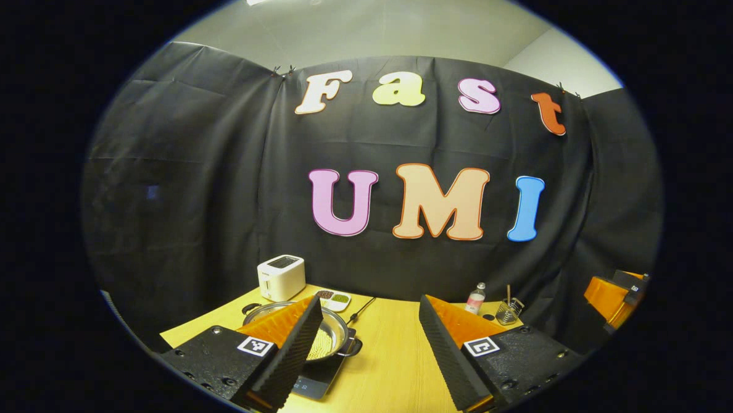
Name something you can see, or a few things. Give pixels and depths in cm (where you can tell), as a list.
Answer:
- small bottle (476,299): 52.7 cm
- black cable (353,317)
- wooden table (389,368)
- steel pot (334,338)
- white toaster (281,276): 62.7 cm
- wire holder (508,311)

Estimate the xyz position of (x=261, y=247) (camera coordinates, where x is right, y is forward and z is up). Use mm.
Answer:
(-530, 874, -229)

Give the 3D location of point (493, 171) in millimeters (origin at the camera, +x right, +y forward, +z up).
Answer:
(452, 592, 146)

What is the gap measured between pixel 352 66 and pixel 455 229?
98.8cm

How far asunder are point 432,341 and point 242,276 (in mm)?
1008

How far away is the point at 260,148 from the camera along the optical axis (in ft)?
2.762

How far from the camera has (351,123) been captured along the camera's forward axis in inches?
29.14

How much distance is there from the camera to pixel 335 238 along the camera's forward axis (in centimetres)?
78.4

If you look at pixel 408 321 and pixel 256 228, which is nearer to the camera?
pixel 408 321

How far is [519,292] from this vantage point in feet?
1.930

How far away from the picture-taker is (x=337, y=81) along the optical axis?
76.7 centimetres

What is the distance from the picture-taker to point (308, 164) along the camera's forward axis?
0.795m

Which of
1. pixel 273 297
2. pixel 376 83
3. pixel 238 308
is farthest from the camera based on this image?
pixel 376 83

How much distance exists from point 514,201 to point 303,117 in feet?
3.238

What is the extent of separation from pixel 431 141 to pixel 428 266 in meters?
0.527

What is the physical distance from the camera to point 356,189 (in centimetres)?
72.6

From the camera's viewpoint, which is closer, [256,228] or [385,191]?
[385,191]

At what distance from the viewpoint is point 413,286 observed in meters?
0.709
